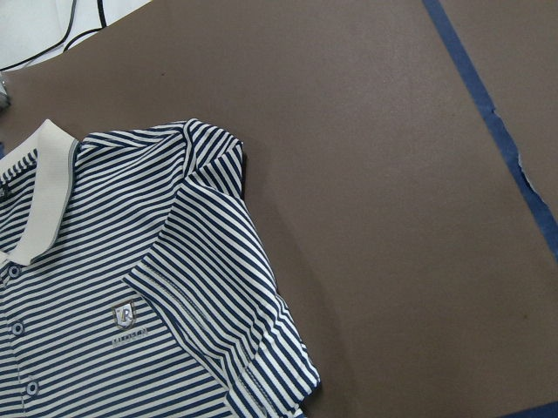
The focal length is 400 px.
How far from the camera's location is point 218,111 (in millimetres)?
328

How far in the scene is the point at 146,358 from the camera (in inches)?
11.91

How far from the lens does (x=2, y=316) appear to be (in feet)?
1.143

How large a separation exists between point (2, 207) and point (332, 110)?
315 millimetres

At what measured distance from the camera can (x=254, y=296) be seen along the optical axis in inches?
10.49

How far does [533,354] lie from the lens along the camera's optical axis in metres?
0.233

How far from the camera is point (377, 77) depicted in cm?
29.2

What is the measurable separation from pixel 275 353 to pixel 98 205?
195 mm

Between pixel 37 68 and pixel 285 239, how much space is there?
1.004 feet

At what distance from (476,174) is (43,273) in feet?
1.142

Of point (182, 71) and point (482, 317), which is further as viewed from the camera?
point (182, 71)

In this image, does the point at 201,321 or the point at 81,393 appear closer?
the point at 201,321

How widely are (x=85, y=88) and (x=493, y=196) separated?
0.352 meters

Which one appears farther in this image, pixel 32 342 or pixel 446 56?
pixel 32 342

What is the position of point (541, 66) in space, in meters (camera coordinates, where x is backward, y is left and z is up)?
(-0.261, -0.170, 0.092)

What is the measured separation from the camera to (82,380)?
0.315m

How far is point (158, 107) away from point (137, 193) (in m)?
0.078

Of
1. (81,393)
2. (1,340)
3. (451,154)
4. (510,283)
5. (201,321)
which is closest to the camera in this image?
(510,283)

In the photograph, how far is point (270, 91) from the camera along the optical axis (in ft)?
1.037

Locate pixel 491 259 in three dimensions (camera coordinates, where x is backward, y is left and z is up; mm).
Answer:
(-249, -130, -32)

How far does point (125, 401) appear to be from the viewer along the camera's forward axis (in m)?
0.301

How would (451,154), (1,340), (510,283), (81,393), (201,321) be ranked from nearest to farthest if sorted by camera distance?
(510,283) < (451,154) < (201,321) < (81,393) < (1,340)

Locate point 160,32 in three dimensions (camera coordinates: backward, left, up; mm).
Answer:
(-359, 106, 156)
